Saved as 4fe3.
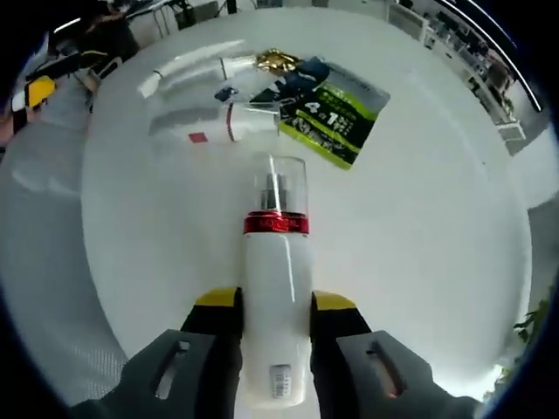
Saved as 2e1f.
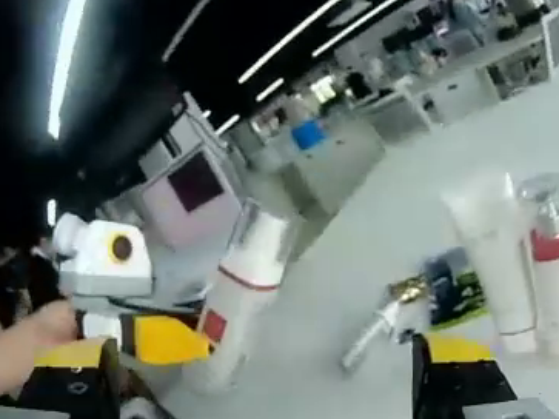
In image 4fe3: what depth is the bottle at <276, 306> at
Somewhere near 3.3 in.
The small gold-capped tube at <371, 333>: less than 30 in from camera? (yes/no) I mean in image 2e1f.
yes
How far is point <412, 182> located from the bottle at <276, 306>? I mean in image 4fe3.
They're about 6.9 in apart.
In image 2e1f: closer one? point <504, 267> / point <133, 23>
Point <504, 267> is closest.
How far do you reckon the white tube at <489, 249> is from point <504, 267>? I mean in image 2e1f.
Approximately 0.8 in.
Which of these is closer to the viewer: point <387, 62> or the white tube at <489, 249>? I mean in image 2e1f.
the white tube at <489, 249>
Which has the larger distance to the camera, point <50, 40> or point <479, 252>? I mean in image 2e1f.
Point <50, 40> is farther.
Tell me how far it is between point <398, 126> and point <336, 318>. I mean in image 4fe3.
Straight line: 8.6 in.
